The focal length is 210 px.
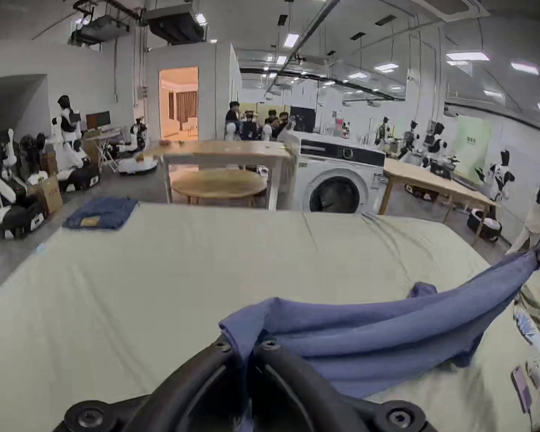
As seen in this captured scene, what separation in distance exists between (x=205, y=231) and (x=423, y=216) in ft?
11.22

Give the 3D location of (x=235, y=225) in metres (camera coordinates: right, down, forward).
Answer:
(-0.121, 0.031, 0.750)

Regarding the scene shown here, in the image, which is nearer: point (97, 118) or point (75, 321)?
point (75, 321)

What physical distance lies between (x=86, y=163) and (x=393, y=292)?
3.76 m

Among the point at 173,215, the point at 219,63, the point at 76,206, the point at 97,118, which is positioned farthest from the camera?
the point at 219,63

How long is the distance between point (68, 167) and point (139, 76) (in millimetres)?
3522

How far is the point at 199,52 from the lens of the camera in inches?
178.37

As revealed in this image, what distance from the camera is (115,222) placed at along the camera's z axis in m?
0.61

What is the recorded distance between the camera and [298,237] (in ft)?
2.36

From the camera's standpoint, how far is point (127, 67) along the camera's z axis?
377.1cm

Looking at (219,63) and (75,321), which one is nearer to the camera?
(75,321)

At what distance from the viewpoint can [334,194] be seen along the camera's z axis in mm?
1353

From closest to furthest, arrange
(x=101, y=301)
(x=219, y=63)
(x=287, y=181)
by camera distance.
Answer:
(x=101, y=301) → (x=287, y=181) → (x=219, y=63)

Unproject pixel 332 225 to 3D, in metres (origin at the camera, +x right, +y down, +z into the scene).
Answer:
(0.247, 0.034, 0.827)

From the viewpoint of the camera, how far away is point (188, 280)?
466mm

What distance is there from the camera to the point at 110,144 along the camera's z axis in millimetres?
2959

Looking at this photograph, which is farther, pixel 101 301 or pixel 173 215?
pixel 173 215

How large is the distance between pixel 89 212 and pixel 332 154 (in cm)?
124.7

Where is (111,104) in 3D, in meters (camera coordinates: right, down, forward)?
(-3.933, -3.053, 4.040)

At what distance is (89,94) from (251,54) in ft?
17.40

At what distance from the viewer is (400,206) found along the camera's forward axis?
303.4cm

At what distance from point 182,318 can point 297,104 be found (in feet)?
25.39

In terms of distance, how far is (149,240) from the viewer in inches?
23.02
